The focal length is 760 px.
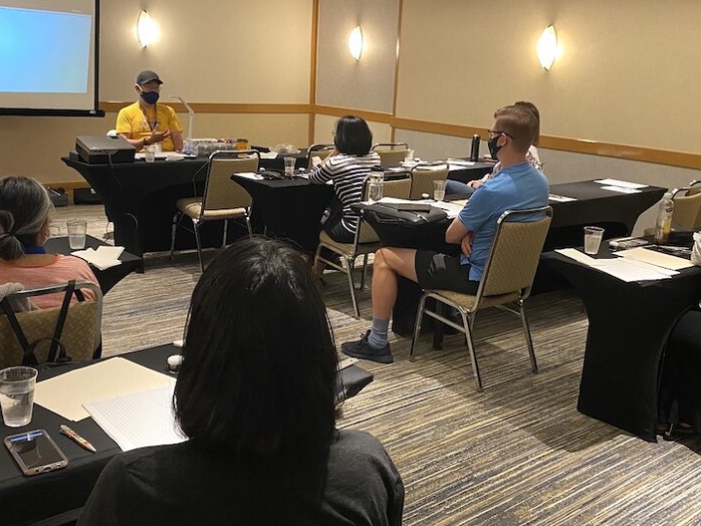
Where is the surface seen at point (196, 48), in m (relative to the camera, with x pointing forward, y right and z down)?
(8.30, -1.69, -2.36)

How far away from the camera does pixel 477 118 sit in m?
7.46

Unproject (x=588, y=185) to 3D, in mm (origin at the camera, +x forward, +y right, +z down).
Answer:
(5254, 1632, -530)

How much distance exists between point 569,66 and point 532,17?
60cm

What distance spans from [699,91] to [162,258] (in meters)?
4.27

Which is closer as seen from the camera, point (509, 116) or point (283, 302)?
point (283, 302)

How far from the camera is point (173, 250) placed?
558 centimetres

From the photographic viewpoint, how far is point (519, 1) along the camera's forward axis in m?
6.97

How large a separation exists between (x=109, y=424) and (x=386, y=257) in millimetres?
2501

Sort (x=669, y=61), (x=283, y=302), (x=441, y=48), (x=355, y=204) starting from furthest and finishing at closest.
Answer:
(x=441, y=48) > (x=669, y=61) > (x=355, y=204) > (x=283, y=302)

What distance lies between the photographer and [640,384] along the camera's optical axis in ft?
10.5

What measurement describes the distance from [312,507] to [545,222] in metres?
2.73

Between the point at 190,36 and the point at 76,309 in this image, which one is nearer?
the point at 76,309

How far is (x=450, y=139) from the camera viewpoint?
25.4ft

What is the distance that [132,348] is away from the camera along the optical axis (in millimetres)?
3886

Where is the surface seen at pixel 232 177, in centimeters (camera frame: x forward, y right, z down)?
(493, -77, -55)

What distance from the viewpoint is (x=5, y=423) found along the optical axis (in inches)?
60.4

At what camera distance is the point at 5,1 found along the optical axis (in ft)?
22.3

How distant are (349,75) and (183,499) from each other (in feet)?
27.5

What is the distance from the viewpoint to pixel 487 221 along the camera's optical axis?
3.52 meters

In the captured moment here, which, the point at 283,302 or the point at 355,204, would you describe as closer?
the point at 283,302

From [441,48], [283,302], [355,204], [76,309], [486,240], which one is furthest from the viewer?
[441,48]

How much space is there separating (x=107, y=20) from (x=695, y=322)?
21.3 feet
